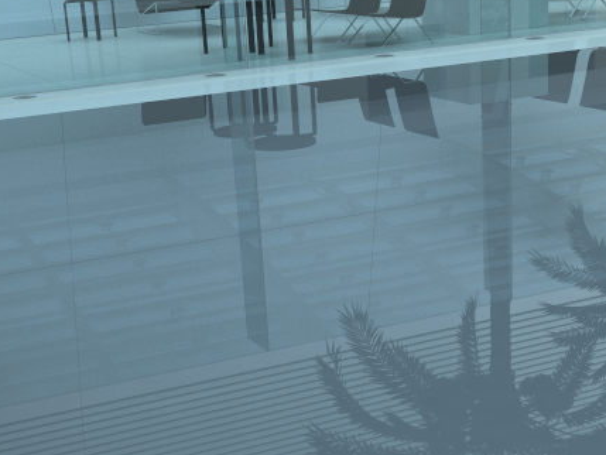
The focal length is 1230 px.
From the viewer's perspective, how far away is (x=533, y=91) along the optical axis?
9.27 m

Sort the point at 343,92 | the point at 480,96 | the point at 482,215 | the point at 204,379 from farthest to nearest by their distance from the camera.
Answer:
1. the point at 343,92
2. the point at 480,96
3. the point at 482,215
4. the point at 204,379

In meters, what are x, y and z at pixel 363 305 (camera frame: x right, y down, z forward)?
(0.22, 0.28, 4.42)

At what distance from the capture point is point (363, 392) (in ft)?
11.8

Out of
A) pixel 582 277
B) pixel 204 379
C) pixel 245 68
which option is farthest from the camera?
pixel 245 68

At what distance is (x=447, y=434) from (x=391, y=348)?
0.72 metres

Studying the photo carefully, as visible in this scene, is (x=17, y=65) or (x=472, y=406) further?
(x=17, y=65)

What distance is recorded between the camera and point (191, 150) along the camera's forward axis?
7721 millimetres

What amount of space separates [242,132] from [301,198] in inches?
85.4

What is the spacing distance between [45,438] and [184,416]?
0.39 m

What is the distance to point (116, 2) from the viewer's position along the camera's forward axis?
10761 mm

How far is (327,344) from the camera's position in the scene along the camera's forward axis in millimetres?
4043

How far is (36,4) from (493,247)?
6.48 meters

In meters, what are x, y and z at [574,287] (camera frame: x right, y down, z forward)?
(0.99, 0.22, 4.48)

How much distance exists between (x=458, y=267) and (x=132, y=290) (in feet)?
4.19

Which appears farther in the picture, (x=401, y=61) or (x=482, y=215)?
(x=401, y=61)

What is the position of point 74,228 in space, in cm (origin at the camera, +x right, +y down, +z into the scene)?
(-109, 1, 588)

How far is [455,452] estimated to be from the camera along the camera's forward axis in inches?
124

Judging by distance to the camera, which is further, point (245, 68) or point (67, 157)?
point (245, 68)

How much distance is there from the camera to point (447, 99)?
29.9ft

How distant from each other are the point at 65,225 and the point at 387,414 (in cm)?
292

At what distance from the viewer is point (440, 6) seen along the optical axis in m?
12.1

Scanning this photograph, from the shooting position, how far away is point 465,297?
445cm
